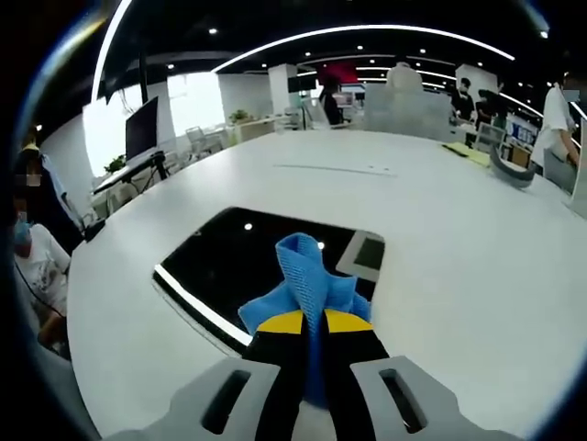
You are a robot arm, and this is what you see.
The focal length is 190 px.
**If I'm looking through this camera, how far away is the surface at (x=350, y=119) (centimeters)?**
228.8cm.

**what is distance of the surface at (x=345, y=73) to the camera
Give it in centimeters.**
205.7cm.

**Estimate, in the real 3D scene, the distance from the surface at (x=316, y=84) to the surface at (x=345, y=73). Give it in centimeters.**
107.8cm.

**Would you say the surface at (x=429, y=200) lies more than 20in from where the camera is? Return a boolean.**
False

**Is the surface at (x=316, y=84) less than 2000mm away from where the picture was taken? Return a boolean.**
False

